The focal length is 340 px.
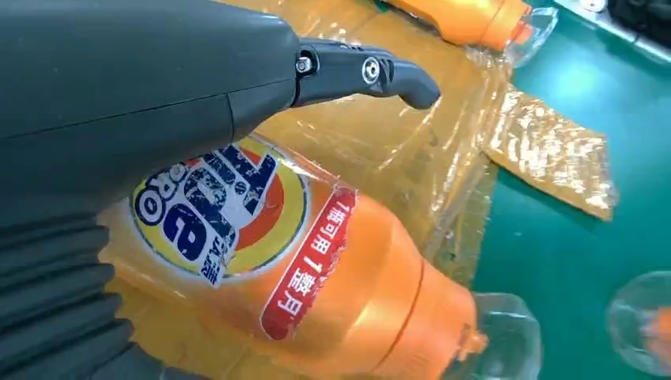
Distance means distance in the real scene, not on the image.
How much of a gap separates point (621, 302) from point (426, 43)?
0.202 m

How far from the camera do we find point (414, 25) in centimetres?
25.3

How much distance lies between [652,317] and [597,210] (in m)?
0.061

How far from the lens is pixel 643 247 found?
0.198 metres

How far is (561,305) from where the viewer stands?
172 millimetres

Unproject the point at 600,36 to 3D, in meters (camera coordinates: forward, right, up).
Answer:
(0.295, 0.228, 0.136)

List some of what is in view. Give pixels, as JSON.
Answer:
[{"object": "label", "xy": [221, 214]}]

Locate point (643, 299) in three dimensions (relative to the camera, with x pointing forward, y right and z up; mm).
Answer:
(181, 163, -58)

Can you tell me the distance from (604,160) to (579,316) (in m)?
0.115

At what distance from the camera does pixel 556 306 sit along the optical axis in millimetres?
171

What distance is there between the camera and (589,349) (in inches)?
6.44

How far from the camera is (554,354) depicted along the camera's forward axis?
6.25 inches

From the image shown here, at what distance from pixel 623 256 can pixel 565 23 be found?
214 millimetres

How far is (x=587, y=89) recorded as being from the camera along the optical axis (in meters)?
0.258

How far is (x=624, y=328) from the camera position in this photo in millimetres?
172
